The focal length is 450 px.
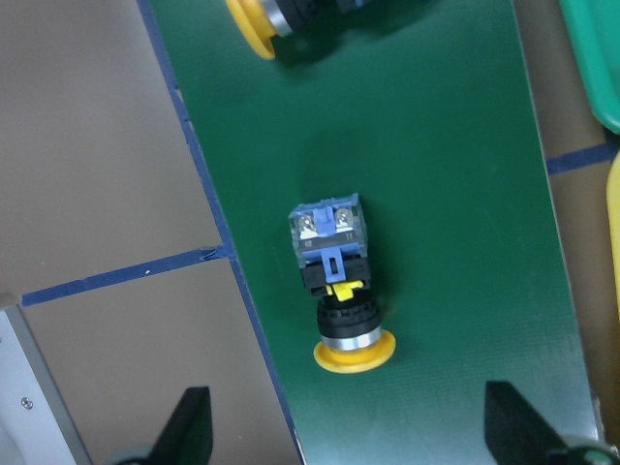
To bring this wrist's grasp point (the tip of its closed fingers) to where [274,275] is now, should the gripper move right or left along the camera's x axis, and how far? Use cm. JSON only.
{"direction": "left", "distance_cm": 3.1}

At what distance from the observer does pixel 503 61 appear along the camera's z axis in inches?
7.32

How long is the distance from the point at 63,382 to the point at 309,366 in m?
0.246

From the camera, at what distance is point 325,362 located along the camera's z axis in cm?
20.9

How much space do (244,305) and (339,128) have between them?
0.161 m

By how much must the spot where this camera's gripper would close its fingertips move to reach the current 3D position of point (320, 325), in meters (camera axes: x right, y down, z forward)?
(-0.008, -0.015, 0.047)

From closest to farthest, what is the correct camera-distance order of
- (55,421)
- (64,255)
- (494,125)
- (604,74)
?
(494,125) → (604,74) → (64,255) → (55,421)

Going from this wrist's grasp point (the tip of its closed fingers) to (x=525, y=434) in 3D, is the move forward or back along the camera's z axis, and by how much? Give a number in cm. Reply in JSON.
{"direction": "back", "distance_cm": 4.3}

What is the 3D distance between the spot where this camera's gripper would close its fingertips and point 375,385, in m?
0.078

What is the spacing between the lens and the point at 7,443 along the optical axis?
1.239 feet

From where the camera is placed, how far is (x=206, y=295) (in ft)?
1.053

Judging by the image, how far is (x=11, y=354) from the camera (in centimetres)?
35.8

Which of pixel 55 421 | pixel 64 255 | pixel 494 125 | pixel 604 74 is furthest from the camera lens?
pixel 55 421

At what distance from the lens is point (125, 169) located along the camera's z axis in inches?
12.16

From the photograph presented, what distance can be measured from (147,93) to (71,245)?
13.0 cm

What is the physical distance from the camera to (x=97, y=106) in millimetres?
301

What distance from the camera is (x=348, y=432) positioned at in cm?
24.2

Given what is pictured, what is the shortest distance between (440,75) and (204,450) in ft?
0.554

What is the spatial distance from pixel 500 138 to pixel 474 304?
77mm

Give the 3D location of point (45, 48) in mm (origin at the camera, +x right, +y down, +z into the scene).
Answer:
(-178, -123, 299)

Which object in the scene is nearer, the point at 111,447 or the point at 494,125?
the point at 494,125

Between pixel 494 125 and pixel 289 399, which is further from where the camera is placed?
pixel 289 399

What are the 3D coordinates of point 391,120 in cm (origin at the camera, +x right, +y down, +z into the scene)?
(3.5, -5.0, 20.0)

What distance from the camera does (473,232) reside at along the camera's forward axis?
205 millimetres

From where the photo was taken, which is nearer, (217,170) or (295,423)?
(217,170)

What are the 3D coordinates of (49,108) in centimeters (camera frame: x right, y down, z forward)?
(-18.0, -8.5, 30.9)
